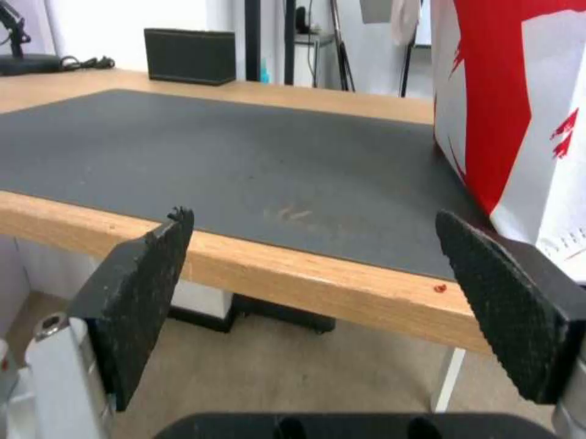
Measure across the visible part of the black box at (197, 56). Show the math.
Actual span: about 22.6 cm
Edges: (146, 54), (235, 59)
Apparent span = sqrt((235 - 146)^2 + (59 - 54)^2) = 89 px
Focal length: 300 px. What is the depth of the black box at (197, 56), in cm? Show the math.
Distance from the camera = focal length * actual span / apparent span = 300 * 22.6 / 89 = 76.2 cm
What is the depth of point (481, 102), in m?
0.248
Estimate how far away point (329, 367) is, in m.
1.111
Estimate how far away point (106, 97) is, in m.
0.602
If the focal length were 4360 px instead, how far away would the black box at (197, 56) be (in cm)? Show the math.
Distance from the camera = focal length * actual span / apparent span = 4360 * 22.6 / 89 = 1107.1 cm
